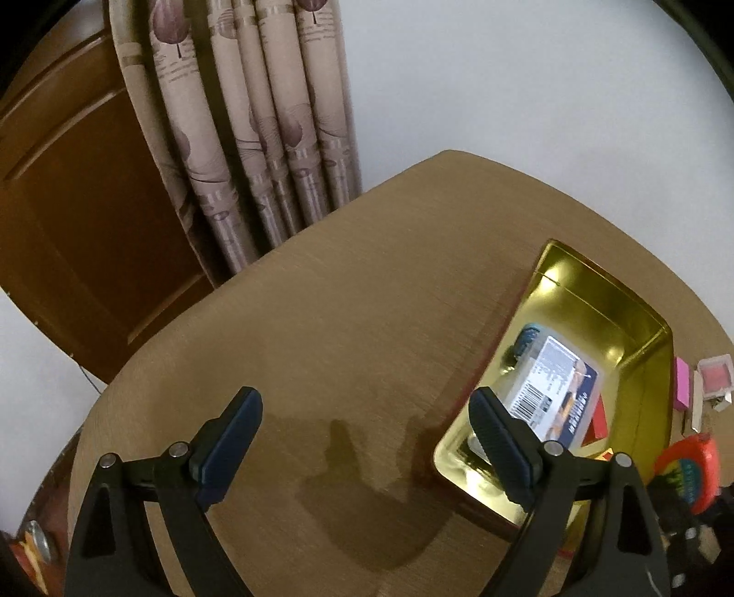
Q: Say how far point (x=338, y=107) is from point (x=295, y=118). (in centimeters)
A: 11 centimeters
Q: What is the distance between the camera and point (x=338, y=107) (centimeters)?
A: 55 centimeters
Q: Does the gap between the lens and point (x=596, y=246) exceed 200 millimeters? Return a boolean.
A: True
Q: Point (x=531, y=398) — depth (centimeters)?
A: 13 centimeters
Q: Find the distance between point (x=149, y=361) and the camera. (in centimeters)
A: 21 centimeters
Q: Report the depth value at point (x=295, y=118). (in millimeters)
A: 519 millimeters
